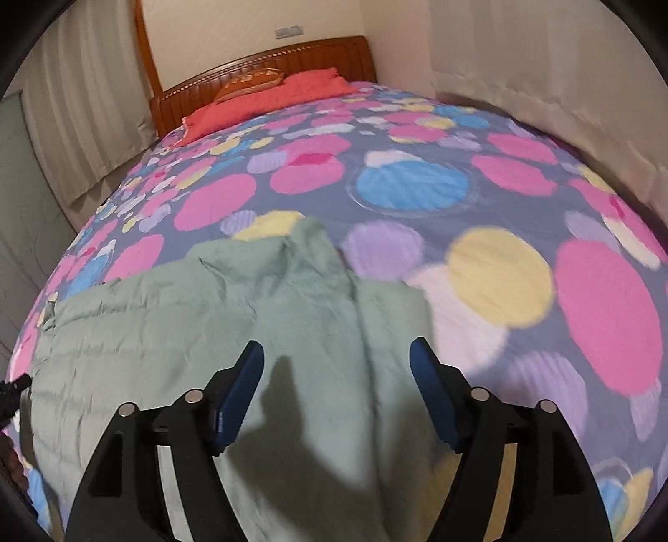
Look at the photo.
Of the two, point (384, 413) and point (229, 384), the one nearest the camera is point (229, 384).
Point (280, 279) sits 18.9 centimeters from the camera.
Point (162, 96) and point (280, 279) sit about 183.4 centimeters from each other.
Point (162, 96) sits 103.5 centimeters from the camera.
